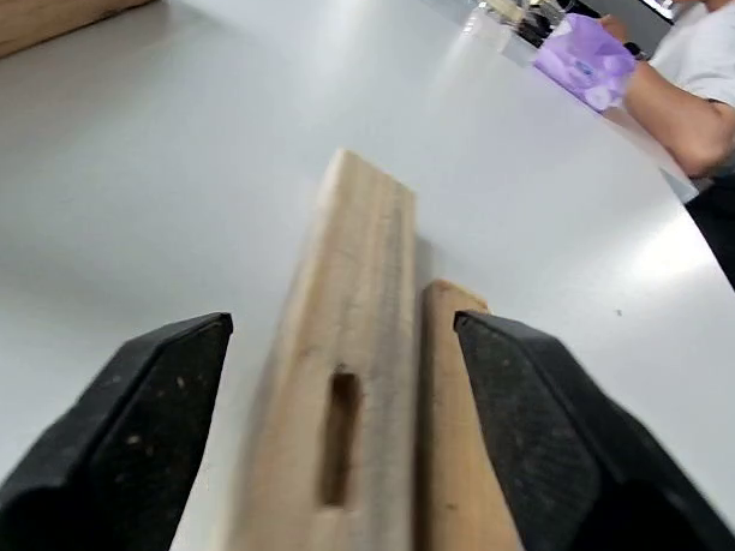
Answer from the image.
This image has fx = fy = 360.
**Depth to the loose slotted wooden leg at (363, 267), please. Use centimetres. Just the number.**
13.1

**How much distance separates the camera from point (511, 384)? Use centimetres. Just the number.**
7.1

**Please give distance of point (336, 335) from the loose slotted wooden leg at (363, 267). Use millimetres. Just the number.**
32

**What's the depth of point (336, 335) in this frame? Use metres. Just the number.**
0.109

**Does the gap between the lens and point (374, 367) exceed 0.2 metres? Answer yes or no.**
No.

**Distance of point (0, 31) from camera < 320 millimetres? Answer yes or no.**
Yes.

